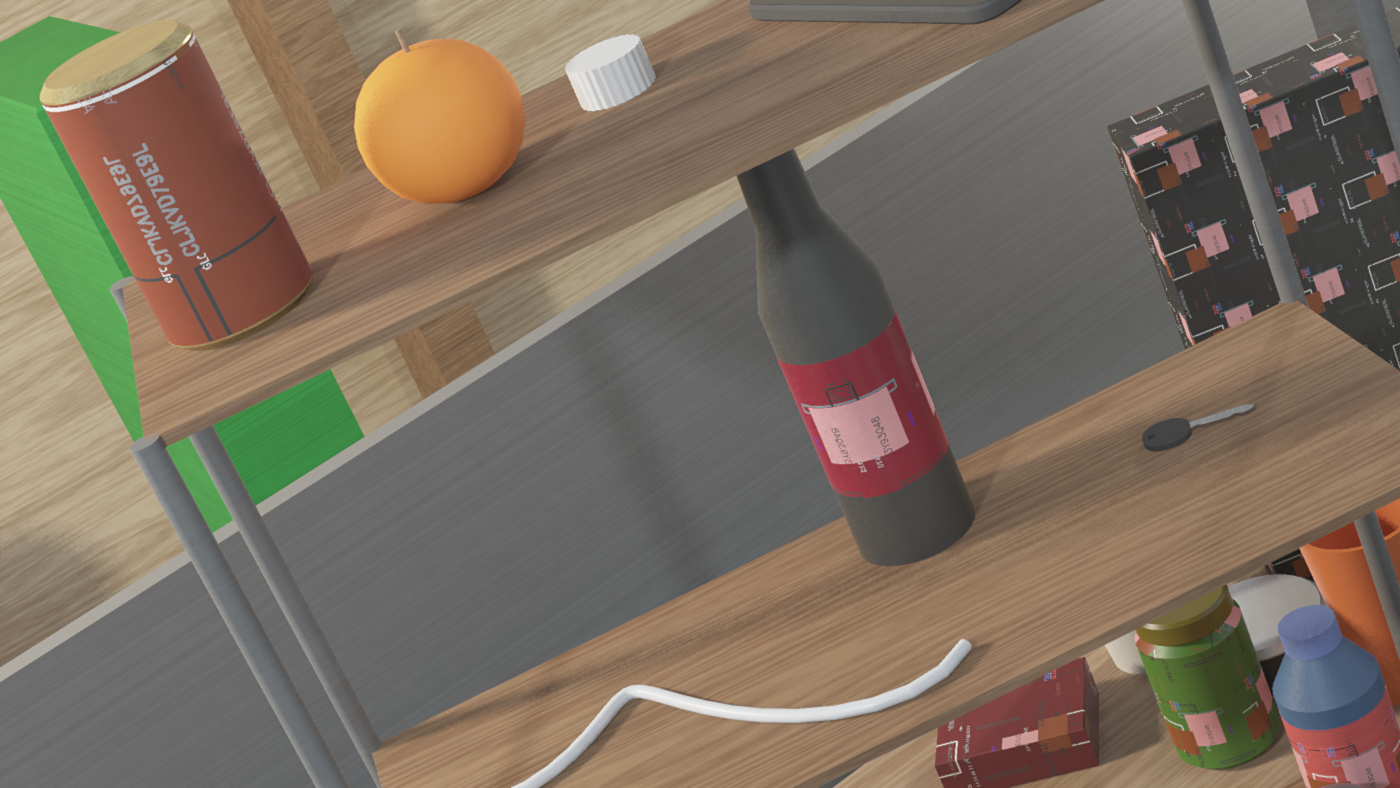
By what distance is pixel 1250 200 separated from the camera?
4.401 ft

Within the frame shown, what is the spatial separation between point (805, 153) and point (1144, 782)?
282.1cm

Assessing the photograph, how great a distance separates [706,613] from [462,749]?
136 mm

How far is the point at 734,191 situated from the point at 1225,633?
281.2 centimetres

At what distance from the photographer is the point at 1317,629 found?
4.508 feet

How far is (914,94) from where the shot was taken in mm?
1945

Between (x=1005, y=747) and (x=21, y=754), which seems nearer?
(x=1005, y=747)

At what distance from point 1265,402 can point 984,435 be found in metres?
0.737

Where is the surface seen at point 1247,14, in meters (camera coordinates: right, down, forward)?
(0.423, -0.294, 2.074)

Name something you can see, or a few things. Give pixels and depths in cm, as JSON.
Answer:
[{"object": "jar", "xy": [1209, 682], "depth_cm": 148.0}, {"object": "bottle", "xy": [1335, 704], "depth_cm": 137.3}]

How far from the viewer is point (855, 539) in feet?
4.263

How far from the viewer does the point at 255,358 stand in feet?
3.499

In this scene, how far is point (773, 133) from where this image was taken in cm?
106.3

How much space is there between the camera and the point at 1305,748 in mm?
1396

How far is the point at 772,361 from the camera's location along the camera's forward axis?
1.912 m

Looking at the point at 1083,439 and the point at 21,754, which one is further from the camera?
the point at 21,754

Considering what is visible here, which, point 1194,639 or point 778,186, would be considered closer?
point 778,186

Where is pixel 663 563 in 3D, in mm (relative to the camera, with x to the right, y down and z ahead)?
(-26, 120, 1897)
